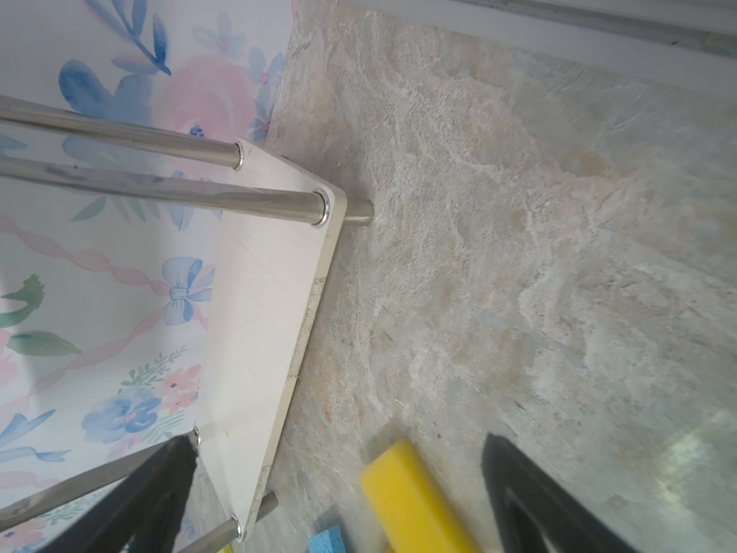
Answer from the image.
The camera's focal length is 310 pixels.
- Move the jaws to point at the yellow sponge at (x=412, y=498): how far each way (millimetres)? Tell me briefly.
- Shift 69 mm right and 203 mm down.
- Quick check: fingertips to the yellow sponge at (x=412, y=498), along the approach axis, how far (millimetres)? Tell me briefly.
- The yellow sponge at (x=412, y=498) is 102 mm ahead.
